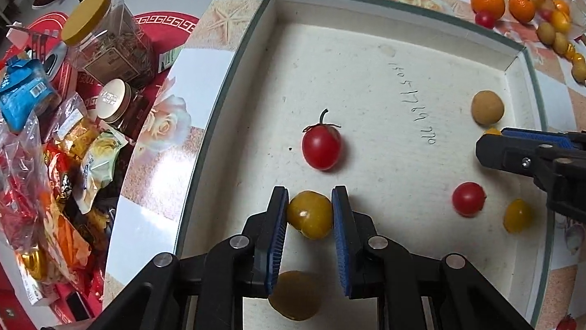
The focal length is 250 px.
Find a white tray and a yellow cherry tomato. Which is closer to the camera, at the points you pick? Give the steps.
White tray: at (391, 8), depth ~ 15.8 cm
Yellow cherry tomato: at (310, 214), depth ~ 10.8 cm
Compare the depths: 10.8 < 15.8
Closer: yellow cherry tomato
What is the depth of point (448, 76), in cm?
16.8
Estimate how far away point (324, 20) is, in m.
0.18
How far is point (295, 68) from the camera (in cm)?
17.0
